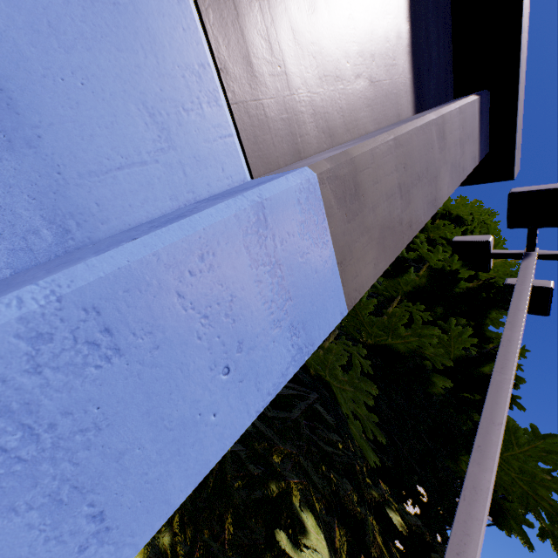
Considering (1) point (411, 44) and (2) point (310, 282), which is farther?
(1) point (411, 44)

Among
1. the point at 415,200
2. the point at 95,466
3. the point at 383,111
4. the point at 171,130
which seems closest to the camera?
the point at 95,466

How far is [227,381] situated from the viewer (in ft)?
3.88

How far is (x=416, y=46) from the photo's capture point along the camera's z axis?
11.4 ft

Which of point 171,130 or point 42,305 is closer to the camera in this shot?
point 42,305

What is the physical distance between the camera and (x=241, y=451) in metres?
4.31

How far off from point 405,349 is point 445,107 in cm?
287

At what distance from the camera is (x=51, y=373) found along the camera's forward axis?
75 centimetres

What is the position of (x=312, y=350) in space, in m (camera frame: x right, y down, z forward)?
(0.19, 0.41, 1.60)

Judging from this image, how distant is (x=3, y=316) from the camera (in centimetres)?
68

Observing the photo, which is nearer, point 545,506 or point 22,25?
point 22,25

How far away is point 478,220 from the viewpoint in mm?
10258

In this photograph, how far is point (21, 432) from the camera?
72cm

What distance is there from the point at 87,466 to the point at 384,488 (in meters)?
4.22

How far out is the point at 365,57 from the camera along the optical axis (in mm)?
2668

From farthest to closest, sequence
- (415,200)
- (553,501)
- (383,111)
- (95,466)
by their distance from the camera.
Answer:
1. (553,501)
2. (383,111)
3. (415,200)
4. (95,466)

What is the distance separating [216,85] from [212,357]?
4.87 ft

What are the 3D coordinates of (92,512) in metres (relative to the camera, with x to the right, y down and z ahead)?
(-0.57, 0.71, 0.85)

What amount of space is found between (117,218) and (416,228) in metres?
2.45

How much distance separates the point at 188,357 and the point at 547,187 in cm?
600

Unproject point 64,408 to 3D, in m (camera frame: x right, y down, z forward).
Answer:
(-0.60, 0.36, 0.78)

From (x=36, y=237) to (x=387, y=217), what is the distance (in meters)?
2.11

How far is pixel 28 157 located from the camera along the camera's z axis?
105 cm
